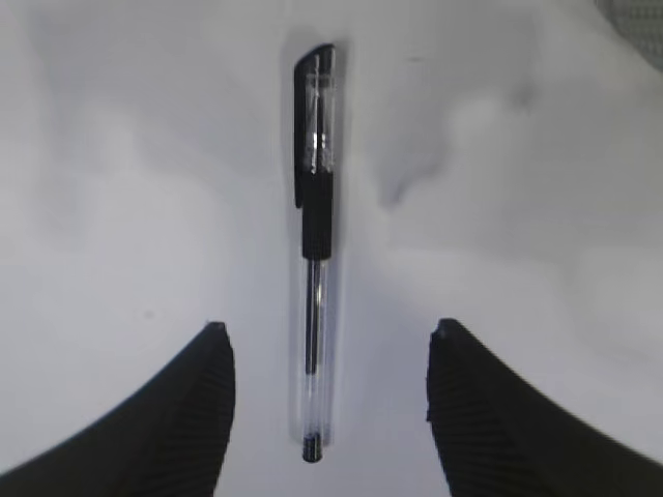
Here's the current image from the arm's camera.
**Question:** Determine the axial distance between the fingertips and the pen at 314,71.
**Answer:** 0.061 metres.

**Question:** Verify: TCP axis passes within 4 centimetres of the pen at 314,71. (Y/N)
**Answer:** N.

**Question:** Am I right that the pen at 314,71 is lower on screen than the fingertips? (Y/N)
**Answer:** N.

